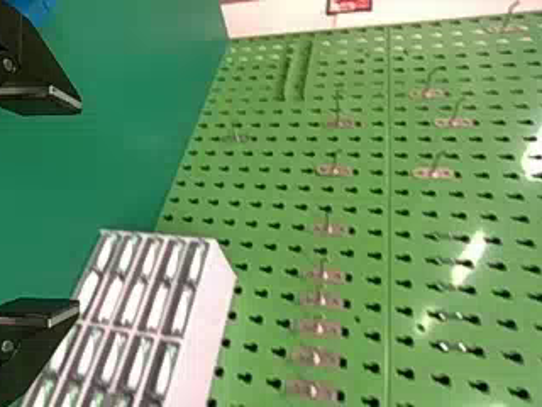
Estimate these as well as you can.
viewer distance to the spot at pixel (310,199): 0.792m
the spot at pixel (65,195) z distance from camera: 0.547m
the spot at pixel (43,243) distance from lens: 0.510m
